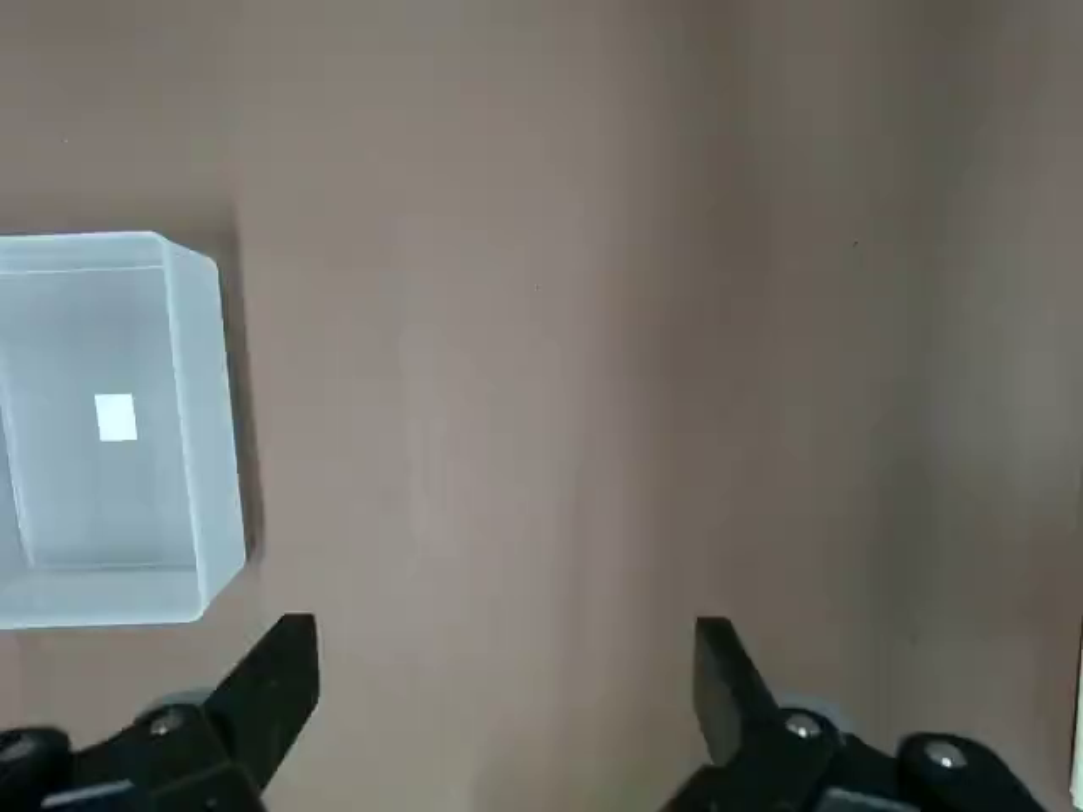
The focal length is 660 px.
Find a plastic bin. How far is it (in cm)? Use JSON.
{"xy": [110, 432], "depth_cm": 62.9}
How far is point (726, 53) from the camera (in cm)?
58.5
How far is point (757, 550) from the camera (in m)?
0.65
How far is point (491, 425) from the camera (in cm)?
62.9
